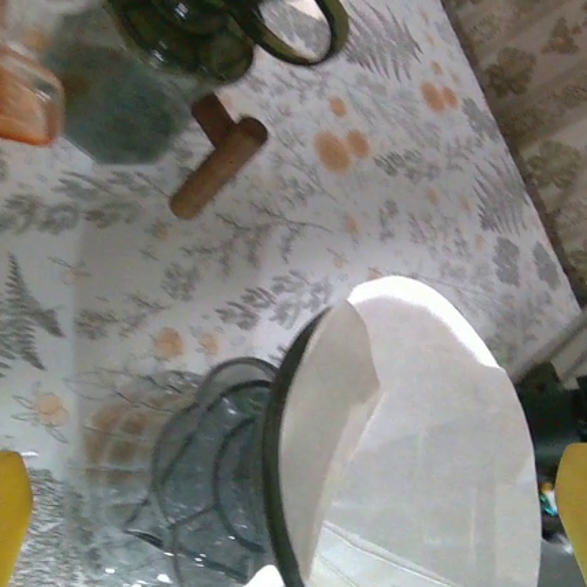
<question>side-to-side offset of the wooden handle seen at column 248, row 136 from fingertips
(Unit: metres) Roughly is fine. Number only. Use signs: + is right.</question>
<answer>-0.02</answer>
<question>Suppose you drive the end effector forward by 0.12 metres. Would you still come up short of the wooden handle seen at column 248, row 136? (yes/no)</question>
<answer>Yes</answer>
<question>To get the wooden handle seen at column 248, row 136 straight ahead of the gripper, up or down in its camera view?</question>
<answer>up</answer>
